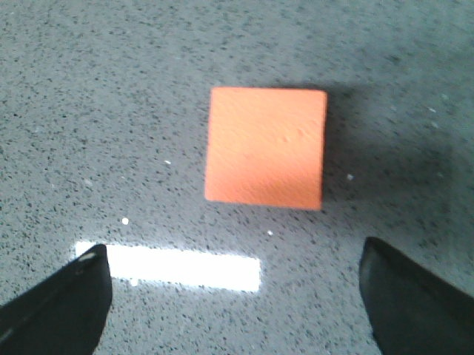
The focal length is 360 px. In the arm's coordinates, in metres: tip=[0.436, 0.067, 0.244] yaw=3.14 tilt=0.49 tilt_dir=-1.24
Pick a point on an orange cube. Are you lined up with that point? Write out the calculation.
Orange cube: at (265, 146)
Spot straight below the gripper: (276, 234)
Gap right in the image ≈ 0.002 m
Gap up in the image ≈ 0.051 m
Image right, in the arm's axes = (cos(yaw), sin(yaw)) = (cos(3.14), sin(3.14)) = (-1.000, 0.002)
Image up, in the arm's axes = (-sin(yaw), cos(yaw)) = (-0.002, -1.000)
Move = gap right × image right + gap up × image up = 0.002 × (-1.000, 0.002) + 0.051 × (-0.002, -1.000) = (-0.002, -0.051) m
Goal = tip + move = (0.436, 0.067) + (-0.002, -0.051) = (0.434, 0.016) m
Distance to move = √((-0.002)² + (-0.051)²) = 0.051 m
Lined up (within 0.02 m)? 0.051 ≥ 0.02, so no
